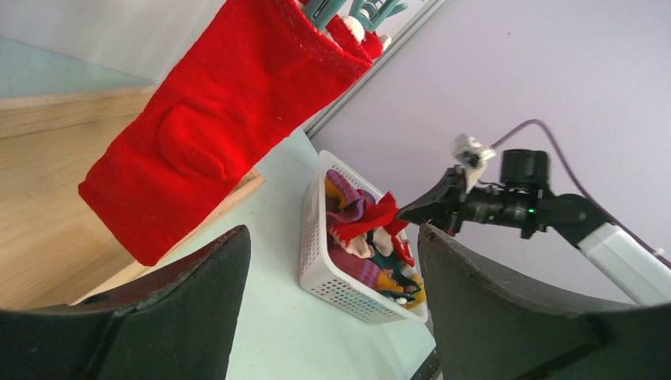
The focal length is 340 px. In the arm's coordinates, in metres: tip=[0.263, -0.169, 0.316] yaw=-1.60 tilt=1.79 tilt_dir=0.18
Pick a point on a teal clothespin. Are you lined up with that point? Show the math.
Teal clothespin: at (320, 19)
Going straight down, the gripper lands: below the picture
Error right in the picture ≈ -0.055 m
Error up in the picture ≈ 0.103 m
Picture right, in the arm's axes = (cos(yaw), sin(yaw)) = (cos(-1.60), sin(-1.60)) = (-0.029, -1.000)
Picture up, in the arm's axes = (-sin(yaw), cos(yaw)) = (1.000, -0.029)
Move = error right * picture right + error up * picture up = -0.055 * (-0.029, -1.000) + 0.103 * (1.000, -0.029) = (0.105, 0.052) m
New position = tip + move = (0.263, -0.169) + (0.105, 0.052) = (0.368, -0.117) m
Distance to move = sqrt(0.105^2 + 0.052^2) = 0.117 m
Lined up (within 0.02 m)? 0.117 >= 0.02, so no
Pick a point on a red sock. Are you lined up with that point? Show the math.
Red sock: at (264, 71)
Going straight down, the gripper lands: below the picture
Error right in the picture ≈ -0.062 m
Error up in the picture ≈ 0.099 m
Picture right, in the arm's axes = (cos(yaw), sin(yaw)) = (cos(-1.60), sin(-1.60)) = (-0.029, -1.000)
Picture up, in the arm's axes = (-sin(yaw), cos(yaw)) = (1.000, -0.029)
Move = error right * picture right + error up * picture up = -0.062 * (-0.029, -1.000) + 0.099 * (1.000, -0.029) = (0.101, 0.059) m
New position = tip + move = (0.263, -0.169) + (0.101, 0.059) = (0.364, -0.110) m
Distance to move = sqrt(0.101^2 + 0.059^2) = 0.117 m
Lined up (within 0.02 m)? 0.117 >= 0.02, so no
